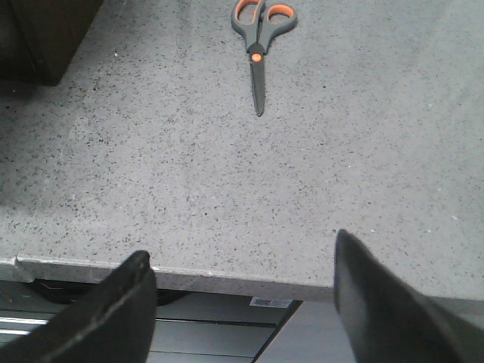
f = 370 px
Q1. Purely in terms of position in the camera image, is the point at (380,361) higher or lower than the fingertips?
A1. lower

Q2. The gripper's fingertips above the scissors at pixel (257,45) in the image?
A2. no

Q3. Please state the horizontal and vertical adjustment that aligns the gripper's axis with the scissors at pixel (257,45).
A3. 0.6 in to the right; 2.3 in up

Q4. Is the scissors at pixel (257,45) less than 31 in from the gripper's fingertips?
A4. yes

